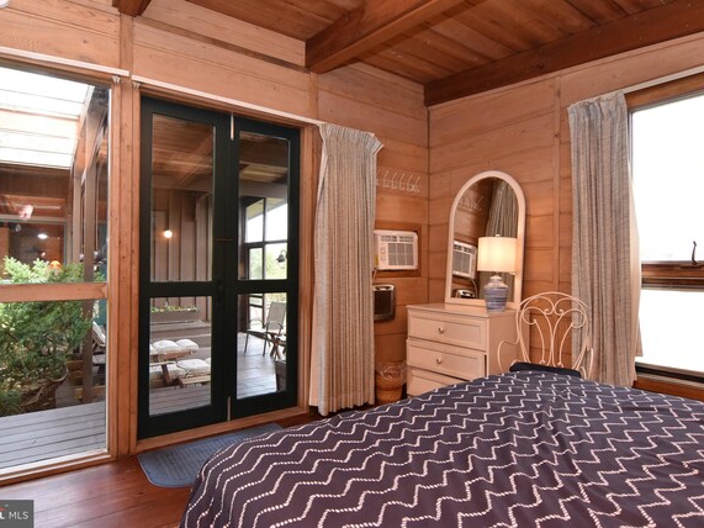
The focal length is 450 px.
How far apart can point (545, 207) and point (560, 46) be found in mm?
1128

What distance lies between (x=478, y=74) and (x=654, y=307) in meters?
2.16

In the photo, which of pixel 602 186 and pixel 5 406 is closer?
pixel 5 406

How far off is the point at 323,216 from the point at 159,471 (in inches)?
74.6

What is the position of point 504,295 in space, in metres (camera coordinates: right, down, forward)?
(1.10, 0.23, 3.27)

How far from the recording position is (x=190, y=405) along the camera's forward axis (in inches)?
116

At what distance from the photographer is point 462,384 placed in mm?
1836

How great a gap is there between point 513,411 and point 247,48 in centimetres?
277

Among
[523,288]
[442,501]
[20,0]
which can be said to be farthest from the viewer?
[523,288]

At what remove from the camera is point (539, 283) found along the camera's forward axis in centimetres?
336

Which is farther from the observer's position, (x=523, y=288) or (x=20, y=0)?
(x=523, y=288)

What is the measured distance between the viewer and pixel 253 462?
112 centimetres

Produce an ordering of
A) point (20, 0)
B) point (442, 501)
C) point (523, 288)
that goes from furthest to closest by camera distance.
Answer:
point (523, 288), point (20, 0), point (442, 501)

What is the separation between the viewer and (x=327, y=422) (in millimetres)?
1384

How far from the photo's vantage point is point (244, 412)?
10.3 feet

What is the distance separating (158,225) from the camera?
9.21 feet

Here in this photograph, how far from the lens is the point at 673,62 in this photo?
2750 millimetres

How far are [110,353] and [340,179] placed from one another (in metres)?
1.91

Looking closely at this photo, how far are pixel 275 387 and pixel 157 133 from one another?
6.31 ft

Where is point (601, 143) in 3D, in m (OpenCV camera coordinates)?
(1.59, -0.77, 2.92)

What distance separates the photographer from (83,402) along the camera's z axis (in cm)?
261

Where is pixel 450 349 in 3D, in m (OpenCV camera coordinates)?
(0.71, 0.62, 3.28)
